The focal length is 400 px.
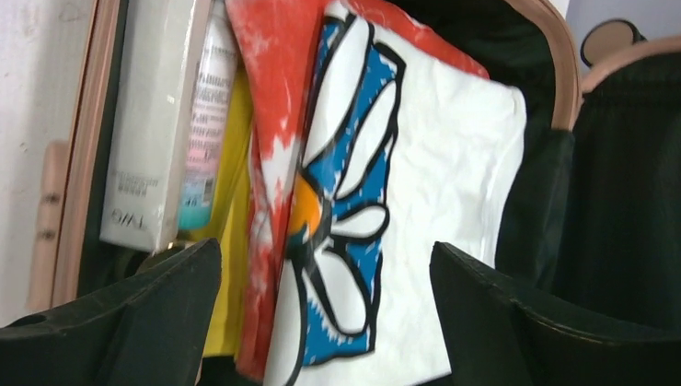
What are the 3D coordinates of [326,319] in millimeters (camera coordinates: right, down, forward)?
(-9, 78, 246)

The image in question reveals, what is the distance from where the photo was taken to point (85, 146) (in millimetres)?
158

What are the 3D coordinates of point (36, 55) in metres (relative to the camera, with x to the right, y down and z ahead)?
(-0.175, -0.079, 0.225)

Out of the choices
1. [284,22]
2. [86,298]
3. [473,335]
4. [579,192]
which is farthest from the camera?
[579,192]

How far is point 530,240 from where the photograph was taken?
0.397 metres

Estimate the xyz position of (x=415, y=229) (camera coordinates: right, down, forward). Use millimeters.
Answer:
(57, 28, 304)

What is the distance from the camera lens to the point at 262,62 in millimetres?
221

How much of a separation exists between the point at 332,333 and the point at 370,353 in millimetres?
48

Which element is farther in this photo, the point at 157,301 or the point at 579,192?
the point at 579,192

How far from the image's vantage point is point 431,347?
0.325 meters

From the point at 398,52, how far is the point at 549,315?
0.716ft

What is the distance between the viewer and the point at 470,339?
110mm

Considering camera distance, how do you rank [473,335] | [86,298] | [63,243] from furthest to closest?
[63,243]
[473,335]
[86,298]

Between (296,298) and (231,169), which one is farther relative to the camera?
(231,169)

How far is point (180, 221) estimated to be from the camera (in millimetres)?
243

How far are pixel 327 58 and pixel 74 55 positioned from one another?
0.502 ft

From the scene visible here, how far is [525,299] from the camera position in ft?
0.291

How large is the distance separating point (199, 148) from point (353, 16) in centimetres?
11.9

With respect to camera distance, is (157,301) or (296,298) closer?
(157,301)

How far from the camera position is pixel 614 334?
6.2cm

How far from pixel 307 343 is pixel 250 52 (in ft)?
0.558

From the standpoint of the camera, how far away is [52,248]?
160mm

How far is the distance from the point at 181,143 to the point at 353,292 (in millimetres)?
142
